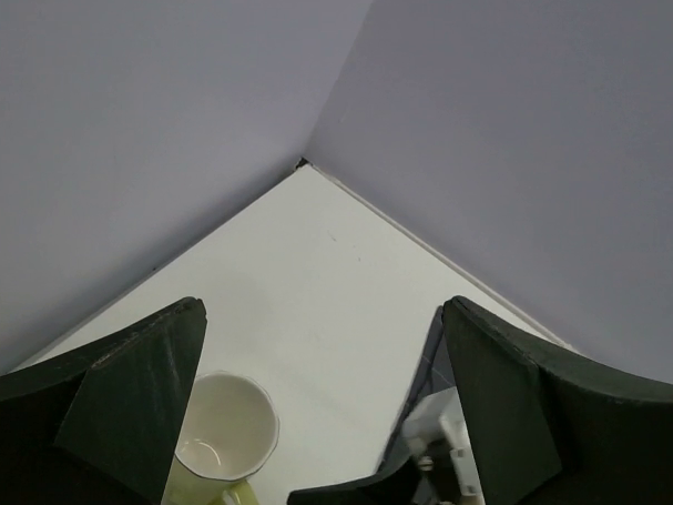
Please identify which of the surface at 128,383 and the surface at 648,212 is nearest the camera.
The surface at 128,383

What's the depth to the surface at 80,238? No need to be exact.
396 mm

Which sits further from the lens, the surface at 221,235 or the surface at 458,343?
The surface at 221,235

Distance of the surface at 483,441 from the lens? No need to be exact.
112 mm

depth of the surface at 221,293
No need to be exact.
526 mm

Estimate the true distance between the surface at 221,293 and the surface at 483,441. No need to be exact.
450 mm

